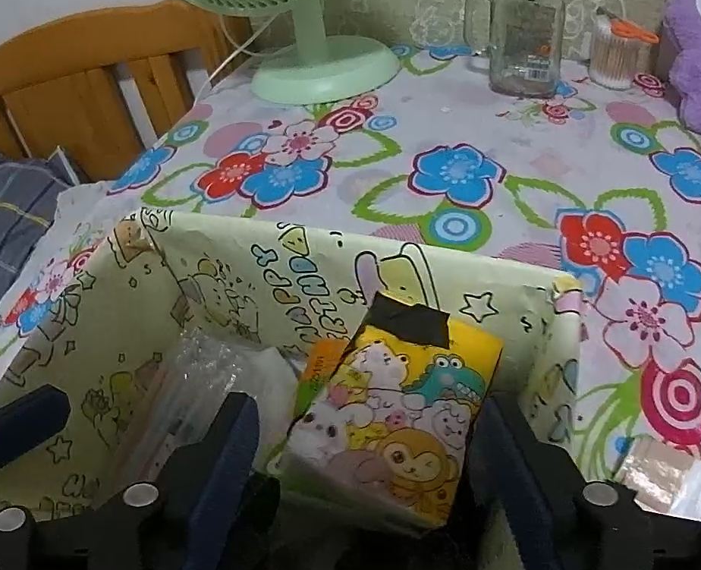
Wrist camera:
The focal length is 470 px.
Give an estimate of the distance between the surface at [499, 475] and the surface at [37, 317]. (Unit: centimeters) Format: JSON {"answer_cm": 35.2}
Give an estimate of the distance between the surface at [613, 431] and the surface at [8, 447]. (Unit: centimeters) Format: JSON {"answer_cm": 25.6}
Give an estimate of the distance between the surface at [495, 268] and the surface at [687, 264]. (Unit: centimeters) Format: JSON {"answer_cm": 21.1}
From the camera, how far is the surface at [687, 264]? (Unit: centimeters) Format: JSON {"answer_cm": 25.9}
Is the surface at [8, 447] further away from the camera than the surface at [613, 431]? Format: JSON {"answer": false}
